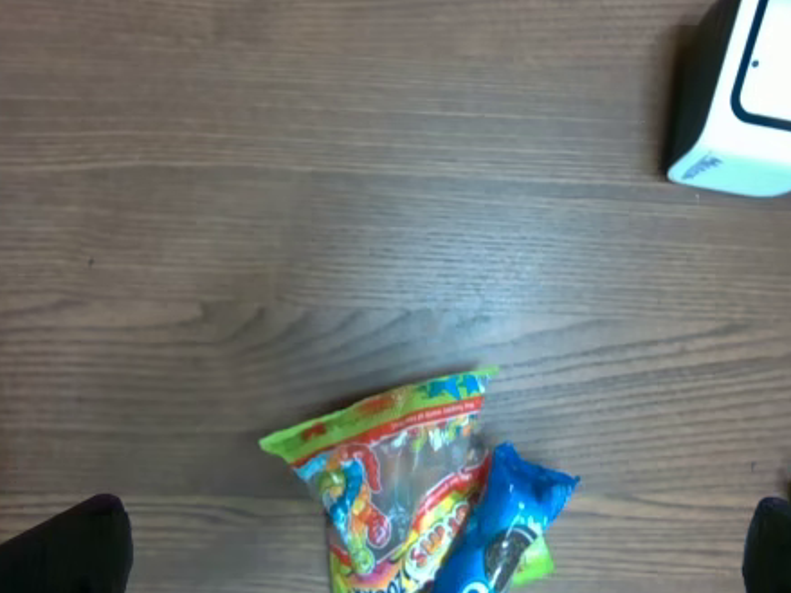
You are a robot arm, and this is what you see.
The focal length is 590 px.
Seen from the camera, the white barcode scanner lies at a depth of 13.4 inches.
The horizontal offset in the image from the tool tip to the blue Oreo pack is 2.3 inches right.
To line up with the white barcode scanner, the gripper must shift right.
Compared with the jaws, the gummy bag at (388, 456) is off to the left.
